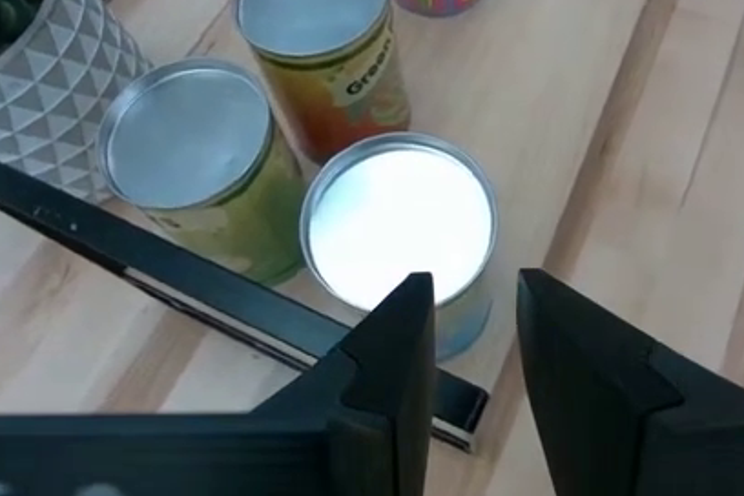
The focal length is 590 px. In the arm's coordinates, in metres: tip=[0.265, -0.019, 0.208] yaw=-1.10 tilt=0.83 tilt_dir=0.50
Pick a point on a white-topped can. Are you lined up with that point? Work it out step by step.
White-topped can: pixel (400, 216)
Where the gripper would land, going straight down: (458, 427)
Gap right in the image ~ -0.021 m
Gap up in the image ~ 0.056 m
Image right, in the arm's axes = (cos(yaw), sin(yaw)) = (cos(-1.10), sin(-1.10)) = (0.454, -0.891)
Image up, in the arm's axes = (-sin(yaw), cos(yaw)) = (0.891, 0.454)
Move = gap right * image right + gap up * image up = -0.021 * (0.454, -0.891) + 0.056 * (0.891, 0.454) = (0.040, 0.044) m
Target = tip + move = (0.265, -0.019) + (0.040, 0.044) = (0.305, 0.025) m
Distance to move = sqrt(0.040**2 + 0.044**2) = 0.059 m
Lined up (within 0.02 m)? 0.059 >= 0.02, so no
